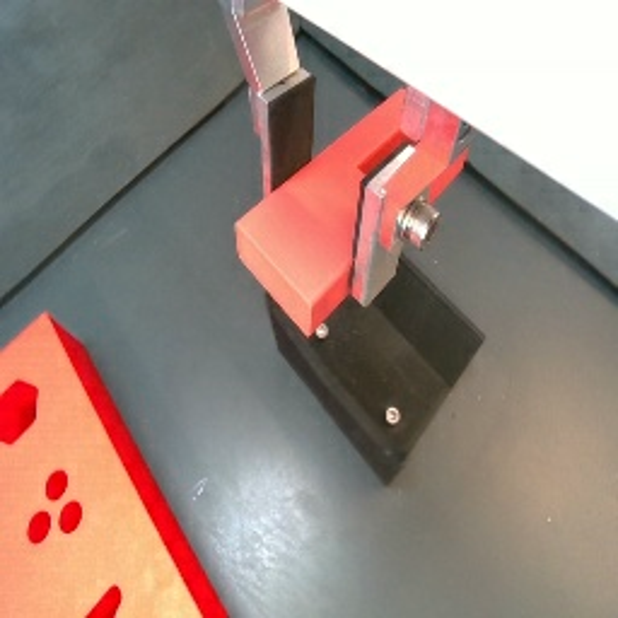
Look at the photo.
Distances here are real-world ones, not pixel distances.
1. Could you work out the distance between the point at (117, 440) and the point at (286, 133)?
21.4 cm
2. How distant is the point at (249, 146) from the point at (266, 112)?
28.7 cm
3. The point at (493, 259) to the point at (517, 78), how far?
30.2 cm
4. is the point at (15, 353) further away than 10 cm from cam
yes
